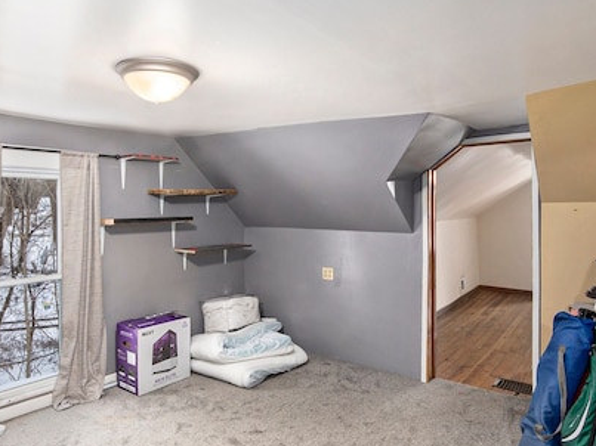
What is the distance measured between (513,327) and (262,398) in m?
3.32

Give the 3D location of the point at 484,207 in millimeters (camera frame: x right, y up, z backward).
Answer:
(2634, 234, -6925)

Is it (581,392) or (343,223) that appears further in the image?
(343,223)

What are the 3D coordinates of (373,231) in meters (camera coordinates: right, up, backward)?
(0.64, -0.06, -4.15)

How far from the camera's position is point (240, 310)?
441 centimetres

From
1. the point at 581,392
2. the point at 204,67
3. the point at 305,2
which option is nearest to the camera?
the point at 305,2

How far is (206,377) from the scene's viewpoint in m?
3.94

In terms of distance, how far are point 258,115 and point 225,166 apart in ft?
3.89

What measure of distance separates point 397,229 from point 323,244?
0.75 meters

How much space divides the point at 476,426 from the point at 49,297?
3.08m

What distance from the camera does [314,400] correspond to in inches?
138

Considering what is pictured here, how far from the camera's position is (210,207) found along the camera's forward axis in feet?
14.9

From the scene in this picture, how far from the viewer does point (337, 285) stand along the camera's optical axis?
436 centimetres

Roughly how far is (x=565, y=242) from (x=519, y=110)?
0.97m

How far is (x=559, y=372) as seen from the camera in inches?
103

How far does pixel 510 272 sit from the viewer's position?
24.0 ft

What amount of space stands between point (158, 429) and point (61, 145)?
209cm

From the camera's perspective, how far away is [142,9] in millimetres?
1406

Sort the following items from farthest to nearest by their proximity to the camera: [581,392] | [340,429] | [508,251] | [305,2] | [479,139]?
[508,251], [479,139], [340,429], [581,392], [305,2]

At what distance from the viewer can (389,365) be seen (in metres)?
4.11

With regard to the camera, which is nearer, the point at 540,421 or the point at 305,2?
the point at 305,2

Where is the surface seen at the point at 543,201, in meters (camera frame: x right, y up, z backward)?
(1.65, 0.15, -3.31)
